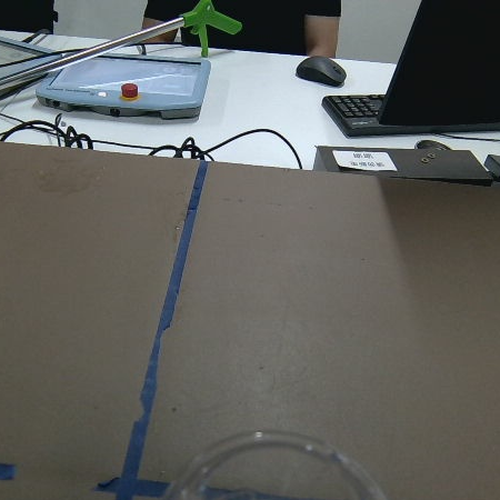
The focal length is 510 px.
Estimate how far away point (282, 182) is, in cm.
59.1
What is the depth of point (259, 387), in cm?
38.0
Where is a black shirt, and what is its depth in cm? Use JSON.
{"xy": [275, 28], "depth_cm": 130.1}
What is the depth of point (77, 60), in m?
0.96
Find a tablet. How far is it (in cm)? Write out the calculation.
Pixel: (111, 83)
Opposite edges: (41, 81), (205, 89)
Size in the image = √((205 - 41)² + (89 - 81)²) = 164 px
True size ≈ 29.8 cm
Distance from the camera = focal length · true size / size in the image = 510 · 29.8 / 164 = 92.7 cm
